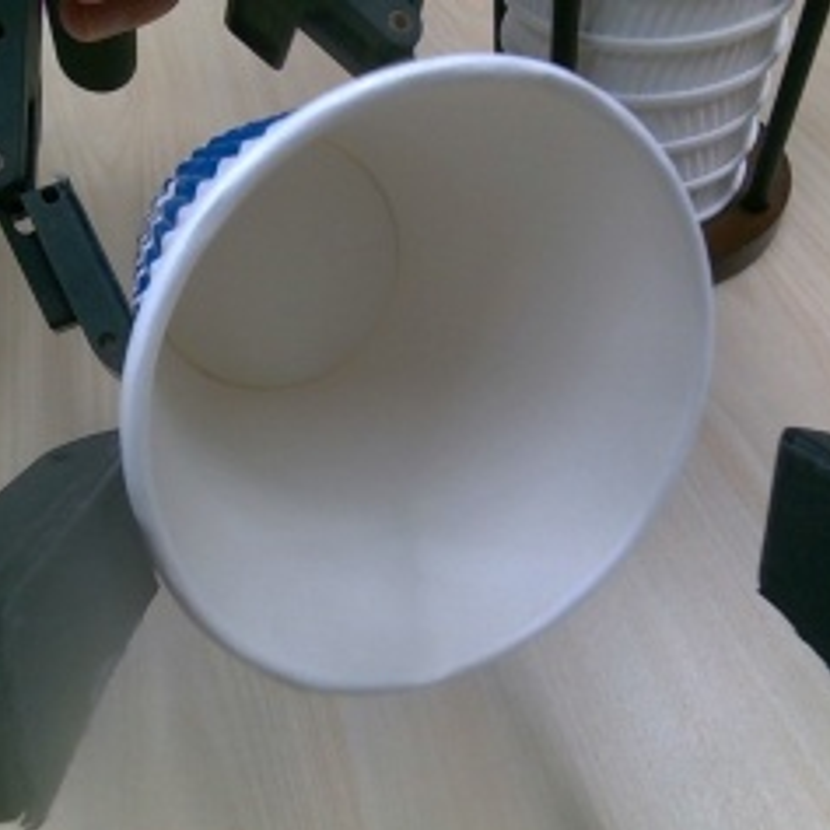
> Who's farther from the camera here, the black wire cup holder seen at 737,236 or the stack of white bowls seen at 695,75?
The black wire cup holder.
